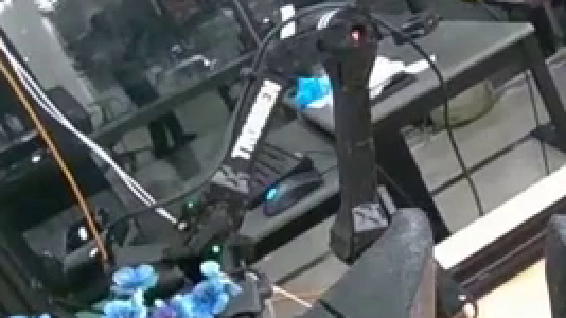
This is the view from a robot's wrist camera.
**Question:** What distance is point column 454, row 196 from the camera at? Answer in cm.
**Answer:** approx. 307.7 cm

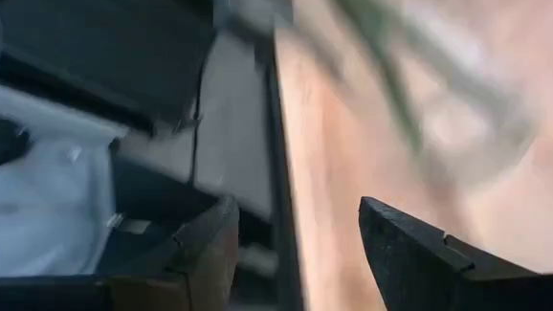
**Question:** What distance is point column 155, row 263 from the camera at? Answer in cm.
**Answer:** approx. 6.1 cm

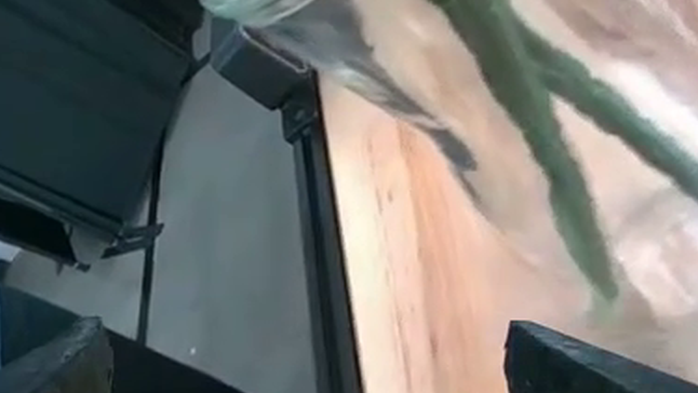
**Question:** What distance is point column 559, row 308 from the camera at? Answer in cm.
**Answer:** approx. 18.8 cm

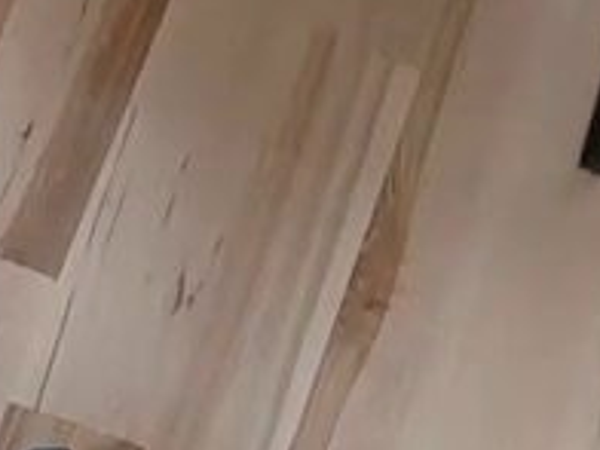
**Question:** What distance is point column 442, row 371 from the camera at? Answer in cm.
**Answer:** approx. 33.1 cm

